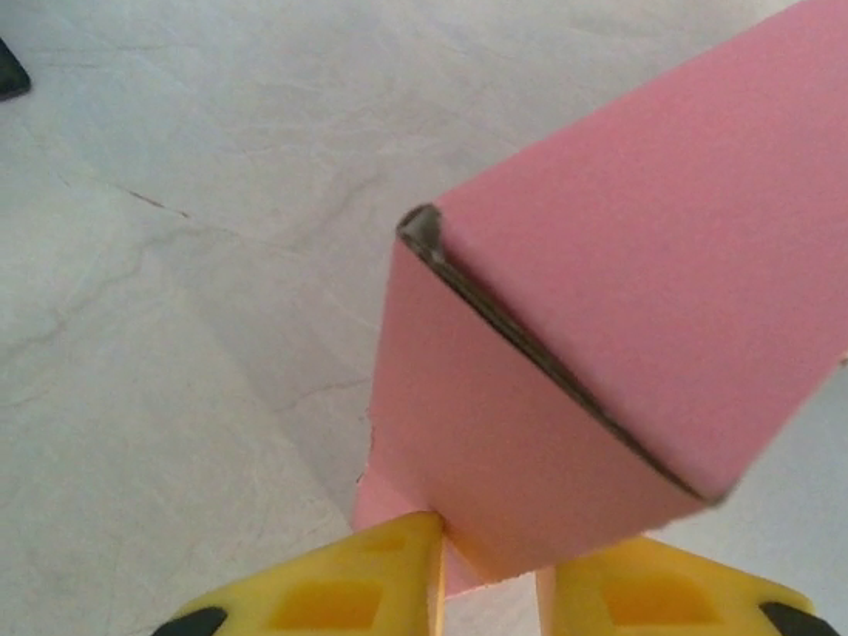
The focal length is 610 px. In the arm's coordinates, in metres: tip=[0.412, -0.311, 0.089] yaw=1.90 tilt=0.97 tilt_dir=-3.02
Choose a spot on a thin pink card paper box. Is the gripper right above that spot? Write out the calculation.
Thin pink card paper box: at (615, 312)
Spot straight below the gripper: (490, 544)
Error right in the image ≈ -0.006 m, ignoring height (the point only appears right of the landing spot because of the viewpoint)
Error up in the image ≈ 0.010 m
Image right, in the arm's axes = (cos(yaw), sin(yaw)) = (cos(1.90), sin(1.90)) = (-0.323, 0.946)
Image up, in the arm's axes = (-sin(yaw), cos(yaw)) = (-0.946, -0.323)
Move = error right × image right + error up × image up = -0.006 × (-0.323, 0.946) + 0.010 × (-0.946, -0.323) = (-0.008, -0.009) m
Target = tip + move = (0.412, -0.311) + (-0.008, -0.009) = (0.404, -0.320) m
Length of the move = √((-0.008)² + (-0.009)²) = 0.012 m
Lined up (within 0.02 m)? 0.012 < 0.02, so yes
